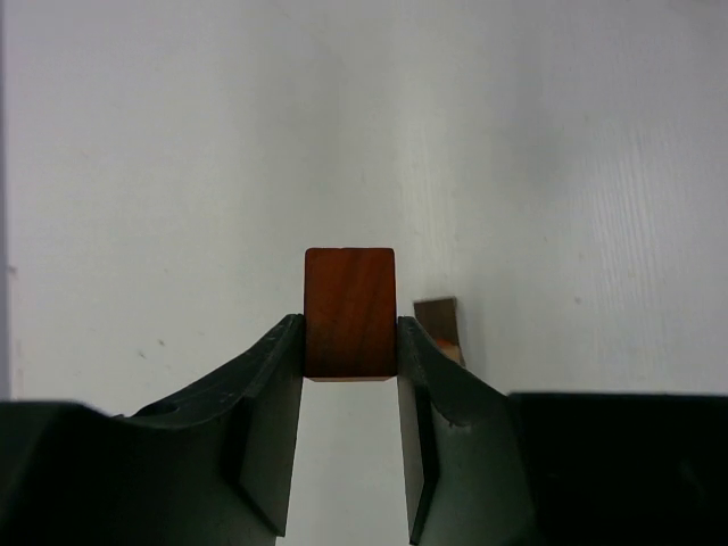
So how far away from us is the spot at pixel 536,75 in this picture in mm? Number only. 372
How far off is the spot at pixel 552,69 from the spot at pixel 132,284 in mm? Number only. 467
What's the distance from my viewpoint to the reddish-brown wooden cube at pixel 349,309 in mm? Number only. 148
